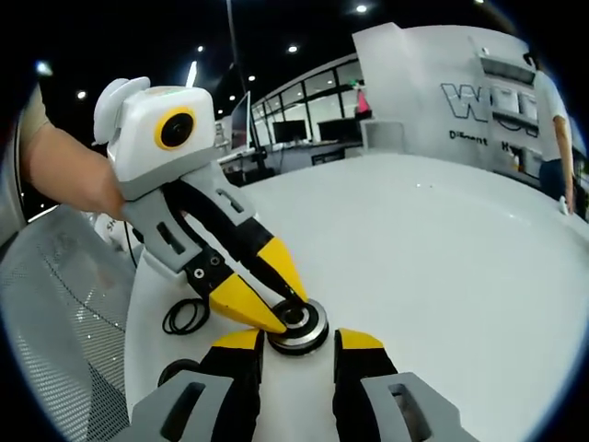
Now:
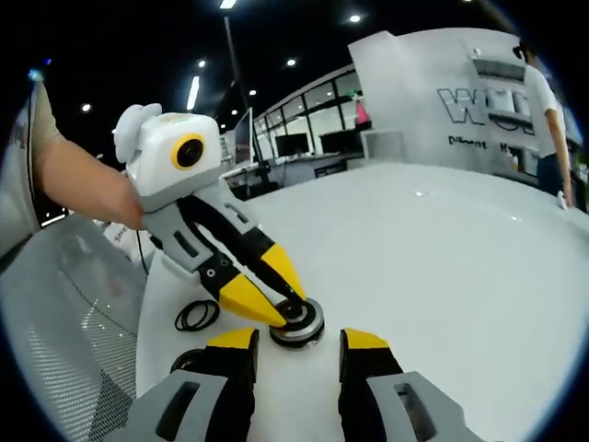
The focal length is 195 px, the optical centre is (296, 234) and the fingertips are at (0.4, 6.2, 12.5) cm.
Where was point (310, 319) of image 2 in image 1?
[313, 325]
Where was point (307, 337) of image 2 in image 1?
[309, 345]
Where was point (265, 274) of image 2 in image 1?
[262, 272]
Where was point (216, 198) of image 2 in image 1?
[208, 183]
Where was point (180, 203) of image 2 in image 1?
[166, 190]
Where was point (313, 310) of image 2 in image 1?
[315, 314]
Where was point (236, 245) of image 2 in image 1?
[229, 238]
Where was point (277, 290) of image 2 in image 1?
[275, 290]
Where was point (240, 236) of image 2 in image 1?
[234, 227]
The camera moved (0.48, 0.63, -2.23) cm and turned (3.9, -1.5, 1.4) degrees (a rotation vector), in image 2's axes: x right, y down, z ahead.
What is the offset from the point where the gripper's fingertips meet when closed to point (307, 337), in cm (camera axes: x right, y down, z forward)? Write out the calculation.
In image 1: (309, 345)
Lens distortion: too large to triangulate
Depth by eye: about 12.4 cm
Right of the camera: about 0.8 cm
Down from the camera: about 7.3 cm
Offset = (right, down, depth) - fingertips = (0.8, 7.3, 12.4) - (0.4, 6.2, 12.5) = (0.4, 1.1, -0.1) cm
Is that point where the fingertips would close? maybe
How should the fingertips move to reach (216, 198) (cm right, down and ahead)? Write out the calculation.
In image 1: (208, 183)
Lens distortion: small
Without the rotation = (208, 183) rotated by (-3.9, 1.5, -1.4) degrees = (214, 199)
Shift in x = 214 - 216 = -2 px, too small to triangulate
Depth by eye: about 15.0 cm
Right of the camera: about -6.6 cm
Down from the camera: about -3.0 cm
Offset = (right, down, depth) - fingertips = (-6.6, -3.0, 15.0) - (0.4, 6.2, 12.5) = (-7.0, -9.2, 2.5) cm
Is that point where the fingertips would close? no
